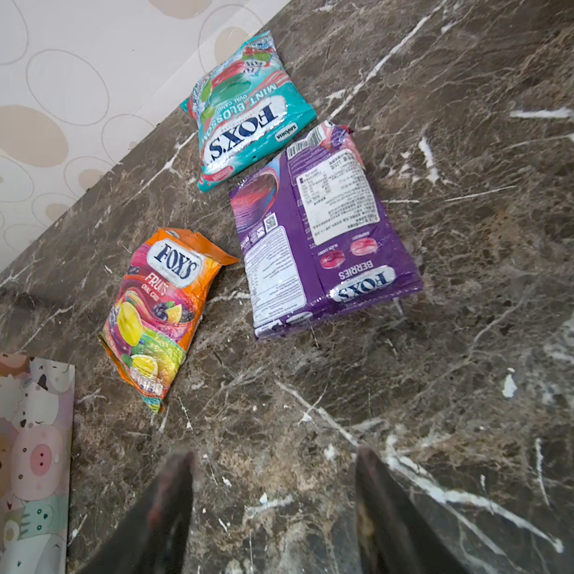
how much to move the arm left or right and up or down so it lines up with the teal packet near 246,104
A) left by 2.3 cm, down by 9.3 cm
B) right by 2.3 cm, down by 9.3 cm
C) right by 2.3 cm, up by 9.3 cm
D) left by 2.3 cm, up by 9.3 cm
D

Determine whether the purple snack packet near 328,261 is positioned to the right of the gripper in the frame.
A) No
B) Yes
B

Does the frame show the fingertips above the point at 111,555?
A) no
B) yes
B

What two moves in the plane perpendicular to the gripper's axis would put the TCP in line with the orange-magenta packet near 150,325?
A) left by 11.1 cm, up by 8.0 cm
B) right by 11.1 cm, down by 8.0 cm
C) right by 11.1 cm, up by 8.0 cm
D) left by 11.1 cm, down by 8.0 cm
D

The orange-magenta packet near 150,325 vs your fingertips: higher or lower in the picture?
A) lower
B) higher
B

